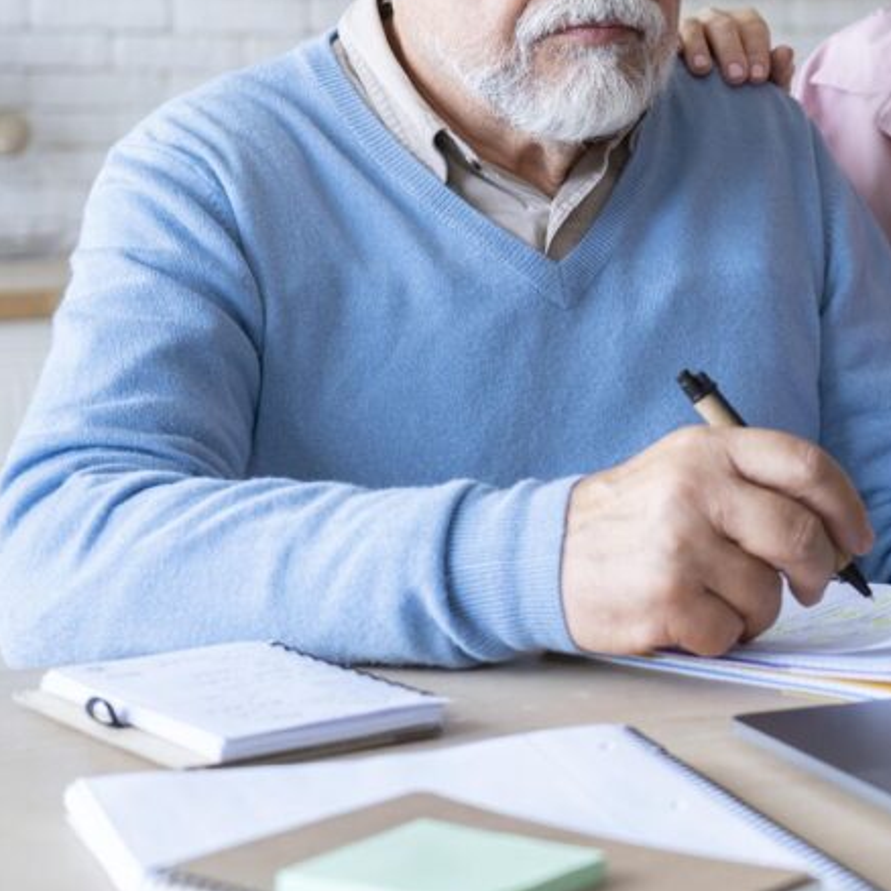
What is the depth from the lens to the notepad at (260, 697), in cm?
130.8
